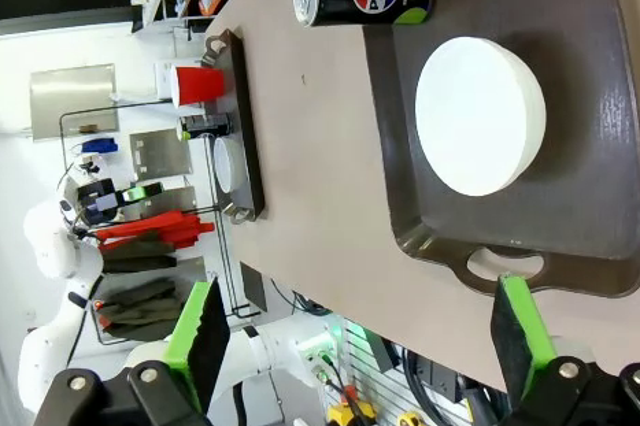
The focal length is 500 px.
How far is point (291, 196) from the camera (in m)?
0.82
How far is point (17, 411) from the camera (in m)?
3.26
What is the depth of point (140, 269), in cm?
398.4
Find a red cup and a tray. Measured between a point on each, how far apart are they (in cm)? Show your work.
Red cup: at (193, 84), depth ≈ 100.6 cm
Tray: at (577, 208), depth ≈ 33.2 cm
Offset across the image ≈ 52.6 cm
Depth offset = 100.6 - 33.2 = 67.4 cm
Straight-line distance = √(offset across the image² + depth offset²) = √(52.6² + 67.4²) = 85.5 cm
